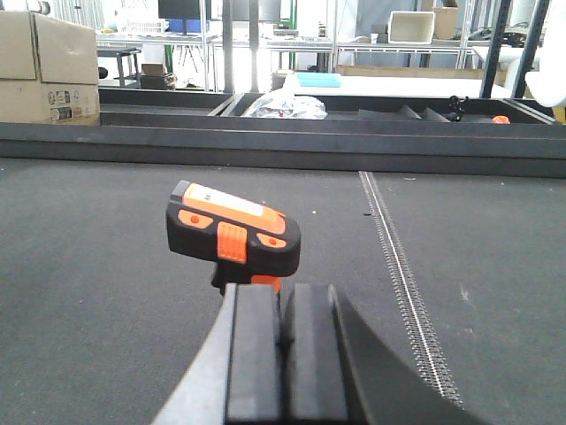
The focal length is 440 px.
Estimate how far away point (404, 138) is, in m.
0.886
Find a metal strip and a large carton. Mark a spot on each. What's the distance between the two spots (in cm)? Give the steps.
Metal strip: at (435, 374), depth ≈ 41.1 cm
Large carton: at (48, 53), depth ≈ 95.0 cm
Difference in the image plane ≈ 80.0 cm
Depth difference = 95.0 − 41.1 = 53.9 cm
Distance = √(difference in the image plane² + depth difference²) = √(80.0² + 53.9²) = 96.5 cm
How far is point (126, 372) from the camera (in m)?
0.407
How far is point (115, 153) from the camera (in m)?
0.947
